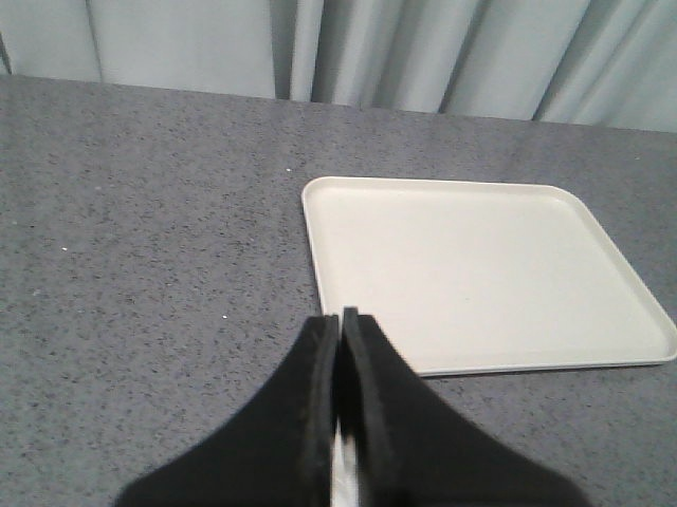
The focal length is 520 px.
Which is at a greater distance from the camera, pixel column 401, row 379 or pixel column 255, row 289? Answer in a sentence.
Measured from the camera, the farther of pixel column 401, row 379 and pixel column 255, row 289 is pixel column 255, row 289.
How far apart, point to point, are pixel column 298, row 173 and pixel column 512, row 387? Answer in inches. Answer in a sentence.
distance from pixel column 298, row 173 to pixel column 512, row 387 is roughly 10.7 inches
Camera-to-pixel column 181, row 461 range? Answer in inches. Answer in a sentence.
Along the camera's viewing axis, pixel column 181, row 461 is 2.5 inches out.
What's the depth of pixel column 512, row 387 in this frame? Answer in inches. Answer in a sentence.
The camera is separated from pixel column 512, row 387 by 14.8 inches.
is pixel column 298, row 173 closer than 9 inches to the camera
no
